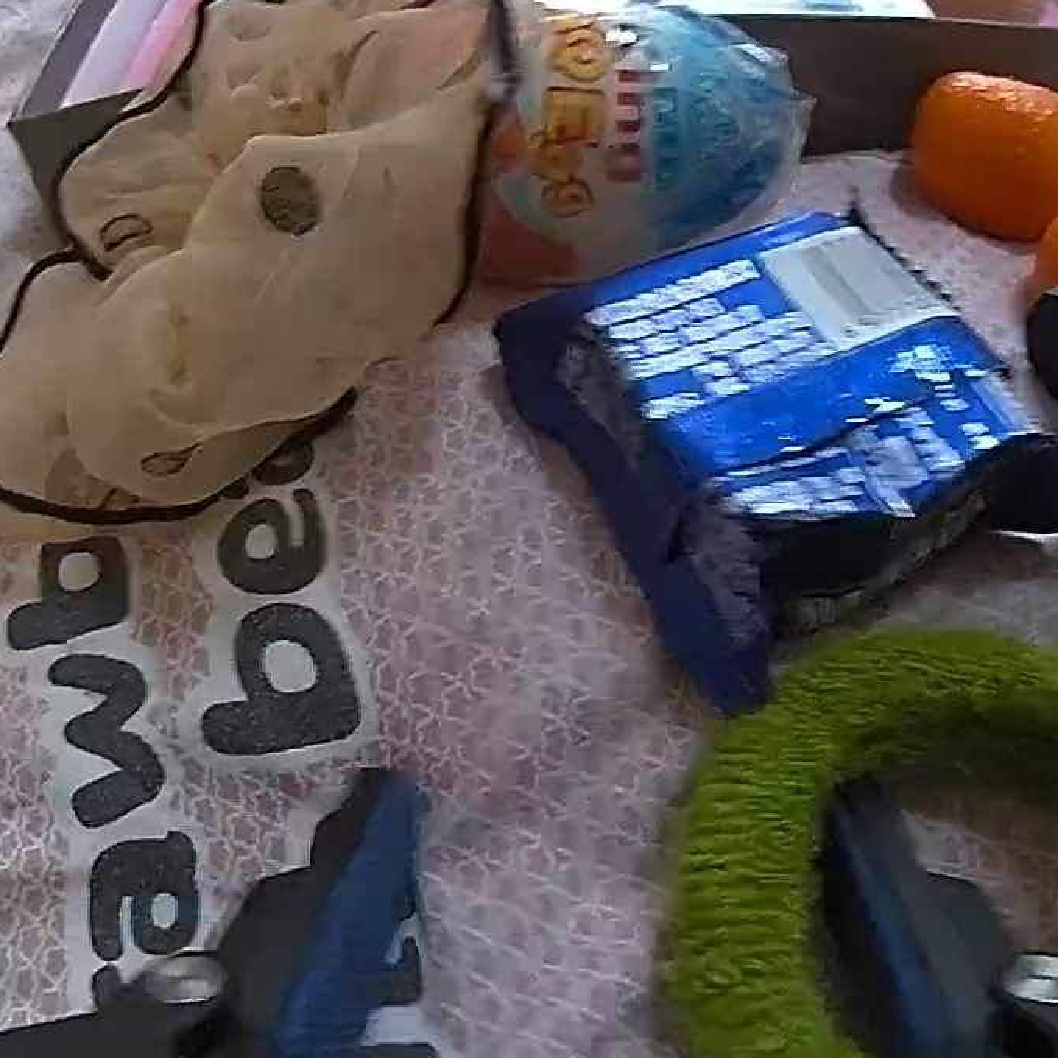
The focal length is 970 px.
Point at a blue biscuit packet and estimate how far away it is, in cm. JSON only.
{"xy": [775, 407], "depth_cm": 11.8}
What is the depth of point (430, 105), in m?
0.108
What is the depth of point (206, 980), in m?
0.075
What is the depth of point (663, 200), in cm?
14.3
